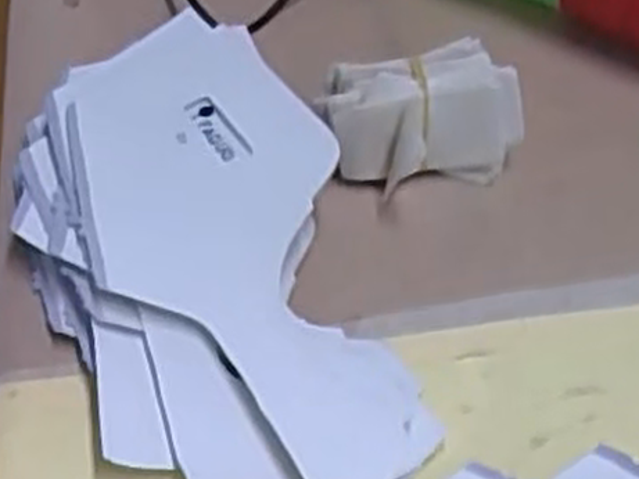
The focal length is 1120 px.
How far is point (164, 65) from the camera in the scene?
430 millimetres

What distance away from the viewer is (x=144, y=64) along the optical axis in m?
0.432

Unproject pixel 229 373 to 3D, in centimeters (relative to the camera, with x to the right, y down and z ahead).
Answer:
(-2.9, 4.3, 35.6)

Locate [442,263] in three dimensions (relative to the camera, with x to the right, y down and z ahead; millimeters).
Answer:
(44, 9, 406)

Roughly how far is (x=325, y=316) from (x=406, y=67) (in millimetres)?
99

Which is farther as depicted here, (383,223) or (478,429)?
(383,223)

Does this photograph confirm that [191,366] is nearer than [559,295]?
Yes

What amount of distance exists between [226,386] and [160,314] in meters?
0.033

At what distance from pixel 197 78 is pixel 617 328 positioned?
0.177 meters

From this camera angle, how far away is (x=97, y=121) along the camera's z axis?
1.365 feet

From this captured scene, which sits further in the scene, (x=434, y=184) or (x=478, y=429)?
(x=434, y=184)

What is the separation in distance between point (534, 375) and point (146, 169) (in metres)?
0.154

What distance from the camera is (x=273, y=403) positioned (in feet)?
1.144

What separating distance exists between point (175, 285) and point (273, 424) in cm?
5.7

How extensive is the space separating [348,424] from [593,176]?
5.80 inches

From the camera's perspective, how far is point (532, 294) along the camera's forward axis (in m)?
0.393

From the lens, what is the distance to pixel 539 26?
0.490m

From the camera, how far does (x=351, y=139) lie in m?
0.411

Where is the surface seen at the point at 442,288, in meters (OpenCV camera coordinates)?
(0.043, 0.017, 0.398)

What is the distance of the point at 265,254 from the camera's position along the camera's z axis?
381 mm

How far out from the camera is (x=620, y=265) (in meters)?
0.401
